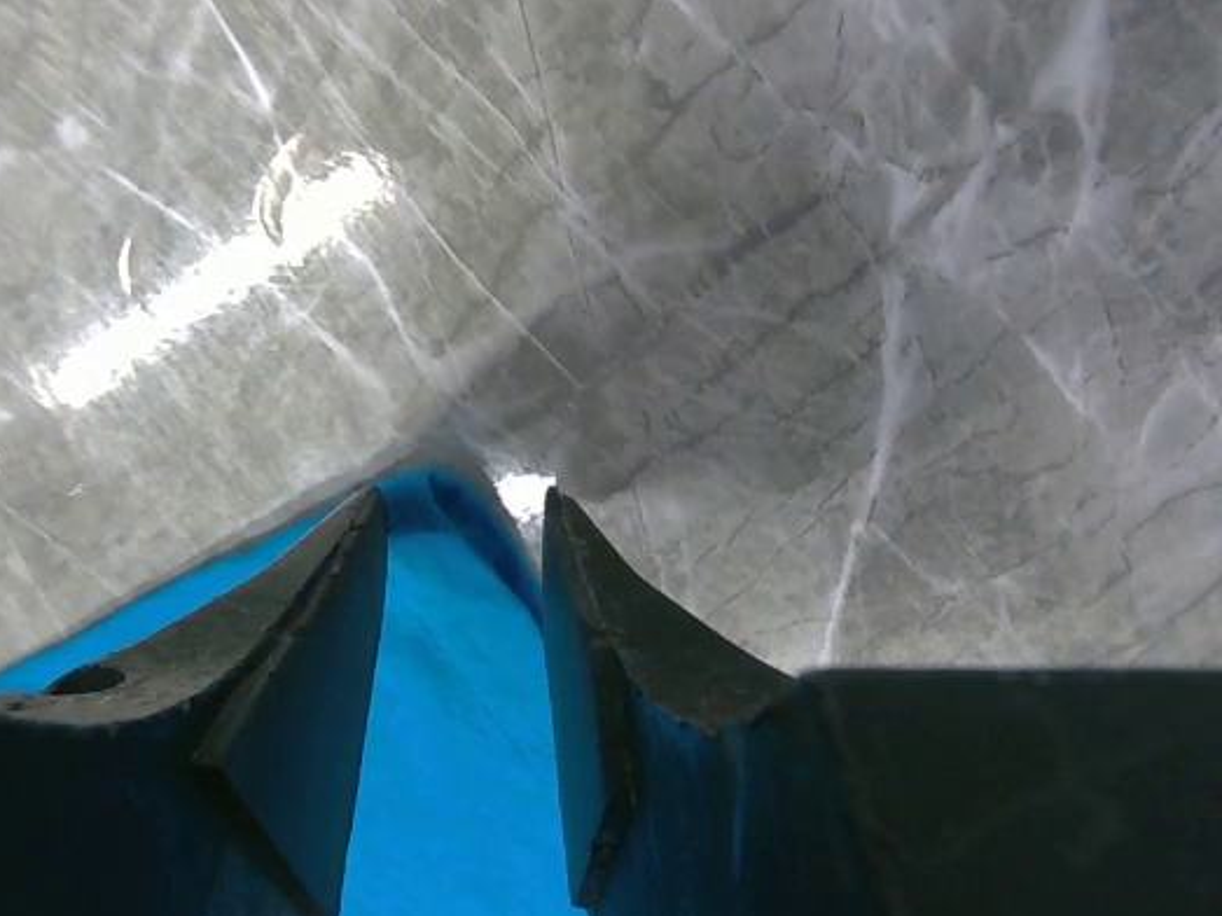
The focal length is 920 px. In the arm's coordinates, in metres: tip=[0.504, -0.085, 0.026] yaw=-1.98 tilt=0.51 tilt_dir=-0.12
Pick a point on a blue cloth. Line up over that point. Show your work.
Blue cloth: pixel (456, 879)
Where the gripper would land: (472, 486)
Gap right in the image ≈ -0.005 m
Gap up in the image ≈ -0.098 m
Image right, in the arm's axes = (cos(yaw), sin(yaw)) = (cos(-1.98), sin(-1.98)) = (-0.398, -0.917)
Image up, in the arm's axes = (-sin(yaw), cos(yaw)) = (0.917, -0.398)
Move = gap right × image right + gap up × image up = -0.005 × (-0.398, -0.917) + (-0.098) × (0.917, -0.398) = (-0.088, 0.044) m
Target = tip + move = (0.504, -0.085) + (-0.088, 0.044) = (0.416, -0.041) m
Distance to move = √((-0.088)² + 0.044²) = 0.098 m
Lined up to begin with (within 0.02 m)? 0.098 ≥ 0.02, so no
